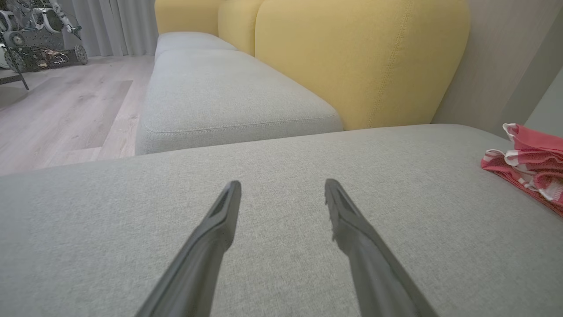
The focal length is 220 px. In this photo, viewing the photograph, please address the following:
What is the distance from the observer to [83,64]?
2.279 metres

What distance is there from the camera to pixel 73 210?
22.0 centimetres

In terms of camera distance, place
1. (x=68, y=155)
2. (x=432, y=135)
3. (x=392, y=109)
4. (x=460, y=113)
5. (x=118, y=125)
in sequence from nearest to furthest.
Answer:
(x=432, y=135)
(x=392, y=109)
(x=460, y=113)
(x=68, y=155)
(x=118, y=125)

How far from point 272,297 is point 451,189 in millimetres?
273

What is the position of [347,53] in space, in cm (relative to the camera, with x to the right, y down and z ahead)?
(19.9, -34.5, 64.4)

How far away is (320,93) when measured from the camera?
2.579 ft

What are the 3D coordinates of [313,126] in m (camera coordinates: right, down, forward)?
(0.088, -0.115, 0.593)

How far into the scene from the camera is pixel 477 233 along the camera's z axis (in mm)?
226

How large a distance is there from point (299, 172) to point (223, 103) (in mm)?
359

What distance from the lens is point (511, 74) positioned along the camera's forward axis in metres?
0.539

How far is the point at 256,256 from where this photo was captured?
0.188m

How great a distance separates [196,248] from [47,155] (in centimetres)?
131.1

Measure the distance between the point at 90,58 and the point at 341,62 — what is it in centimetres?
337.5

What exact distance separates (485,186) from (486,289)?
0.599ft

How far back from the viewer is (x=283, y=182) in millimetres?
274

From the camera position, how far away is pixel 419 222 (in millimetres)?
231

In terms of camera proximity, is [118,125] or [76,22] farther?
[76,22]

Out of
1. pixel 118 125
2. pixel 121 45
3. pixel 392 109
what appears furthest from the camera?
pixel 121 45

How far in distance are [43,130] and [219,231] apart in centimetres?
158.7

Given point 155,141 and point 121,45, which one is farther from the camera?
point 121,45

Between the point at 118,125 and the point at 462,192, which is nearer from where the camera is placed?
the point at 462,192

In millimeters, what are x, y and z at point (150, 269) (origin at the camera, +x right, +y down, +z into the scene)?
(-107, 83, 172)

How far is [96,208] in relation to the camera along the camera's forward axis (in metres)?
0.224
